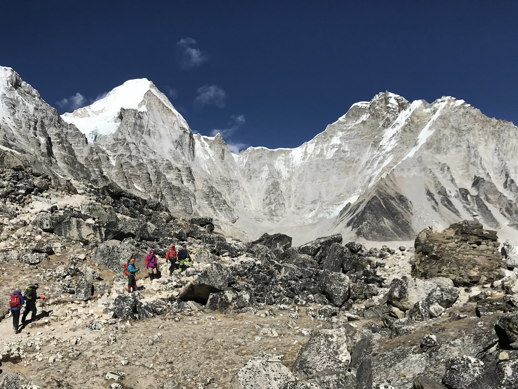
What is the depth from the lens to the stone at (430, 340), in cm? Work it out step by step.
Edges: (420, 343), (437, 343)
Actual size across the line of sight ≈ 34.7 cm
Apparent size = 437 - 420 = 17 px
Focal length ≈ 350 px
Distance = focal length * actual size / apparent size = 350 * 34.7 / 17 = 714.4 cm
